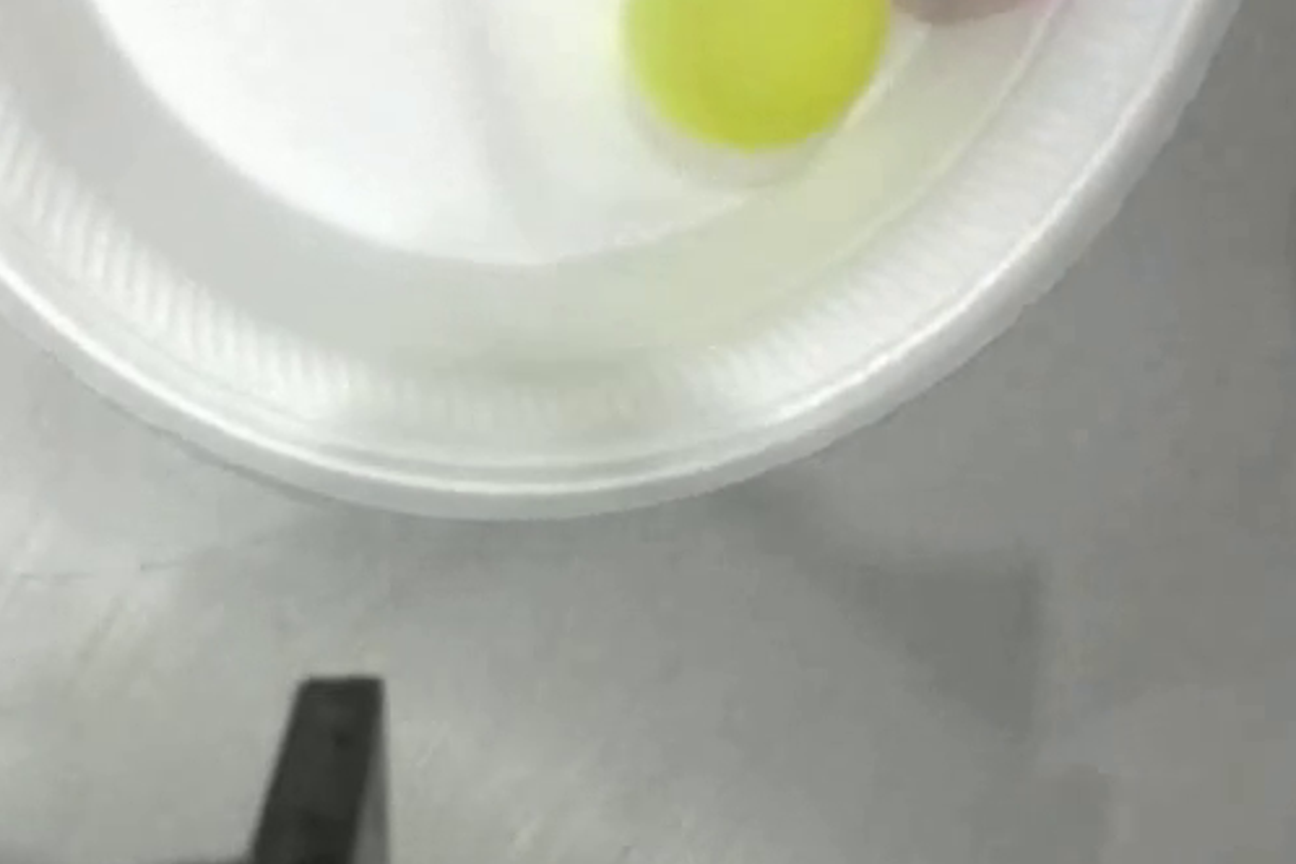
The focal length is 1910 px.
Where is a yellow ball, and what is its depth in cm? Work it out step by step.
Pixel: (763, 1)
Edge pixels: (628, 15), (888, 15)
Size in the image = 888 - 628 = 260 px
True size ≈ 3.9 cm
Distance from the camera = focal length * true size / size in the image = 1910 * 3.9 / 260 = 28.6 cm
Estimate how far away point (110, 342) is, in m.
0.289
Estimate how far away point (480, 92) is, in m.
0.308
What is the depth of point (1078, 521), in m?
0.359
